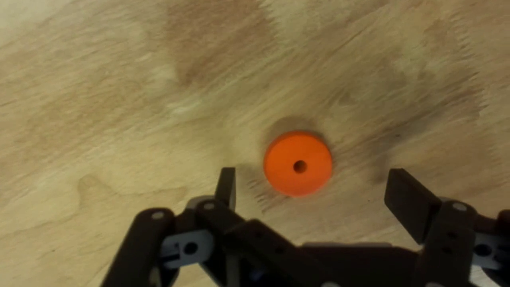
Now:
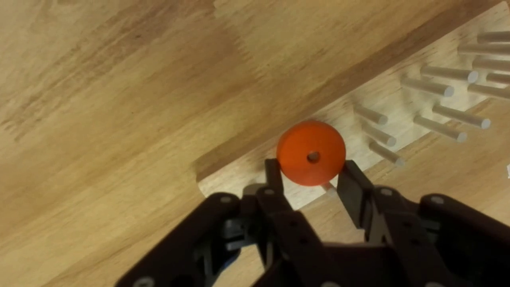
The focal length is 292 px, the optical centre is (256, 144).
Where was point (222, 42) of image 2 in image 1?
[475, 147]
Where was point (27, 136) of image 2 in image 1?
[273, 209]
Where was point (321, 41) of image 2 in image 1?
out of view
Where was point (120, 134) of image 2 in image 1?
[351, 218]
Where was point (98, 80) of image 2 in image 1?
[349, 170]
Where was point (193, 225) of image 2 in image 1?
on the gripper
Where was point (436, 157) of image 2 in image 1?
out of view
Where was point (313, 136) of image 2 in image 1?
moved
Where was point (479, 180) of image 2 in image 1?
out of view
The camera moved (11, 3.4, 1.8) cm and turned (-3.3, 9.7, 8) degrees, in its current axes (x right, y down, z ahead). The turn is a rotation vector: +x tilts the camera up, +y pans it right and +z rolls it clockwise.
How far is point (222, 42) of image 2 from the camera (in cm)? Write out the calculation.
Match in image 1: (475, 147)
Lens distortion: small
Without the rotation = (475, 147) rotated by (3.3, -9.7, -8) degrees = (404, 106)
Parallax in x = 404 − 222 = 182 px
Pixels from centre = 404 − 256 = 148 px
Depth = (focal length × move right − pixels from centre × move ahead) / parallax = (292 × 11 − 148 × 1.8) / 182 = (3212 − 266.4) / 182 = 2945.6 / 182 = 16.2 cm
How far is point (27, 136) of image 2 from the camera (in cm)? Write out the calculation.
Match in image 1: (273, 209)
Lens distortion: small
Without the rotation = (273, 209) rotated by (3.3, -9.7, -8) degrees = (231, 192)
Parallax in x = 231 − 27 = 204 px
Pixels from centre = 231 − 256 = -25 px
Depth = (focal length × move right − pixels from centre × move ahead) / parallax = (292 × 11 − (-25) × 1.8) / 204 = (3212 − (-45)) / 204 = 3257 / 204 = 16.0 cm
